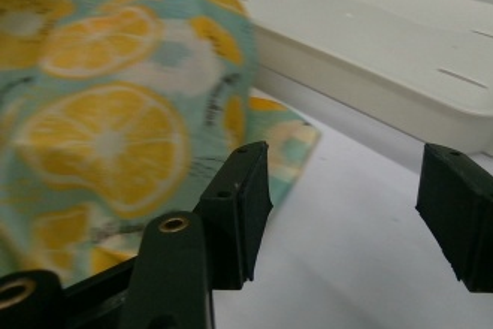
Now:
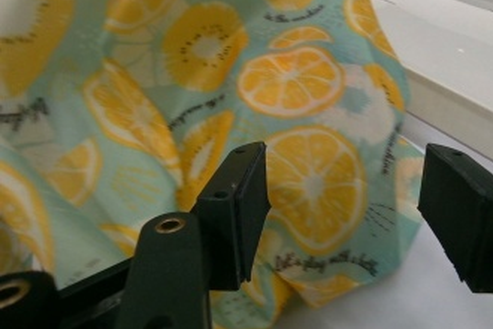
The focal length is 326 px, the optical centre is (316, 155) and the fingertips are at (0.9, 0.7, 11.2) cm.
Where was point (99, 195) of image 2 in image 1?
out of view
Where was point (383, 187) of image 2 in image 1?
[209, 140]
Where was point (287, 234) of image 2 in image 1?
[100, 201]
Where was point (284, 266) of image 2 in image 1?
[103, 237]
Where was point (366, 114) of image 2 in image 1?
[184, 66]
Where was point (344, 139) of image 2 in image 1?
[153, 94]
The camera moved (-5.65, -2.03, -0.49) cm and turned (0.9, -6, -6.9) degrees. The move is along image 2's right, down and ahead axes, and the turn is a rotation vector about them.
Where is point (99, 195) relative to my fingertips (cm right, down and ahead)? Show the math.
Same point in image 1: out of view, so can't triangulate
Depth ≈ 13.7 cm
Right of the camera = (x − centre x) × depth ÷ focal length = (99 − 316) × 13.7 ÷ 326 = -9.1 cm
Down from the camera = (y − centre y) × depth ÷ focal length = (195 − 155) × 13.7 ÷ 326 = 1.7 cm
Offset = (right, down, depth) − fingertips = (-9.1, 1.7, 13.7) − (0.9, 0.7, 11.2) = (-10.0, 1.0, 2.5) cm
Between the fingers? no
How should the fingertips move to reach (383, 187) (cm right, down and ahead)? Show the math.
Same point in image 1: (209, 140)
Lens distortion: small
With the camera's turn undone = (209, 140) rotated by (-0.9, 6, 6.9) degrees = (248, 135)
Disparity in x = 248 − 383 = -135 px
Pixels from centre = 248 − 316 = -68 px
Depth = (focal length × move right − pixels from centre × move ahead) ÷ disparity = (326 × (-5.65) − (-68) × (-0.49)) ÷ (-135) = (-1841.9 − 33.32) ÷ (-135) = -1875.22 ÷ (-135) = 13.9 cm
Right of the camera = (x − centre x) × depth ÷ focal length = (383 − 316) × 13.9 ÷ 326 = 2.9 cm
Down from the camera = (y − centre y) × depth ÷ focal length = (187 − 155) × 13.9 ÷ 326 = 1.4 cm
Offset = (right, down, depth) − fingertips = (2.9, 1.4, 13.9) − (0.9, 0.7, 11.2) = (2.0, 0.7, 2.7) cm
Between the fingers? no
